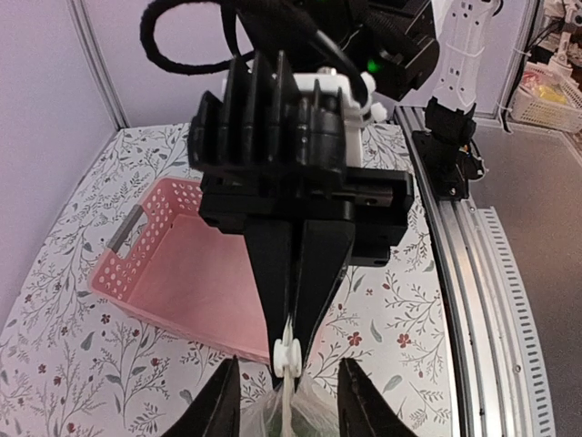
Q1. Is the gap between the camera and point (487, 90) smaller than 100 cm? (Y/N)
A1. Y

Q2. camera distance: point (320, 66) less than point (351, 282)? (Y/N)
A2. Y

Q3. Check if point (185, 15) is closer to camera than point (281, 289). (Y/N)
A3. N

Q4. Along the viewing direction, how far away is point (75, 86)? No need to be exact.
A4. 57 cm

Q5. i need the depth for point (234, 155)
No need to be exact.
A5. 6 cm

